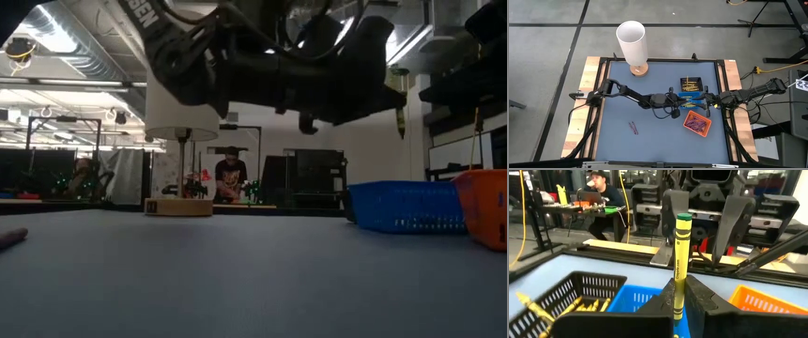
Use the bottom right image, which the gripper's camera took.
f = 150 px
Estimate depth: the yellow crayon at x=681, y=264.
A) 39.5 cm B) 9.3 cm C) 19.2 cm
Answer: B)
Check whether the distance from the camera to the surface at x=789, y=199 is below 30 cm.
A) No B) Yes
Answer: B)
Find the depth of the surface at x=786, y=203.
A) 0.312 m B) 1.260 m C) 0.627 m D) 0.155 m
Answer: D)
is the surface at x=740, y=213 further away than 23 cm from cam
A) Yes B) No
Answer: B)
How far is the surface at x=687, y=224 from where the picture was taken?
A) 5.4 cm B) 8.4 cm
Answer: B)
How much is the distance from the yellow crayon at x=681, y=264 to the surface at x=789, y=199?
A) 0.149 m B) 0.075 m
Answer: A)
